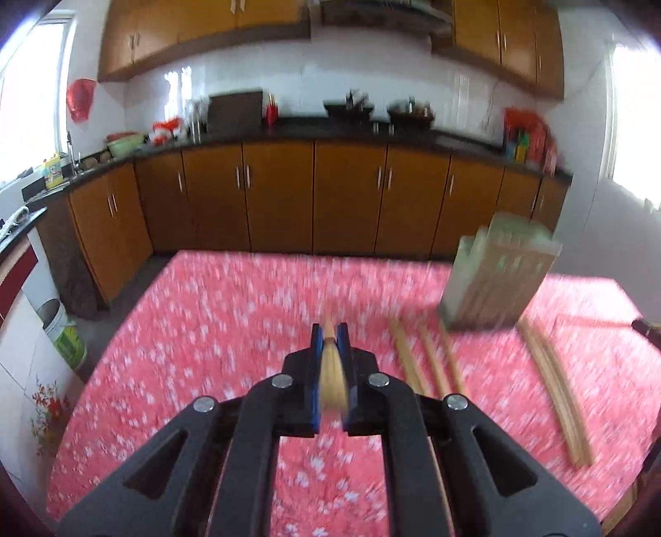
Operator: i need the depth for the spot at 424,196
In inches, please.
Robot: Approximately 53.4 in.
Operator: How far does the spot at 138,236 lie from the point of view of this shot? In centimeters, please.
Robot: Approximately 131.0 cm.
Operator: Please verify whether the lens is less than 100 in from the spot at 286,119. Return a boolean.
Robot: True
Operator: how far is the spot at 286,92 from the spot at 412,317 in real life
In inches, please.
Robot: Approximately 70.4 in.
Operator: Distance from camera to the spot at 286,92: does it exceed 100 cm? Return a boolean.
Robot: True
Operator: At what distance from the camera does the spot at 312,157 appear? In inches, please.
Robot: Approximately 48.3 in.
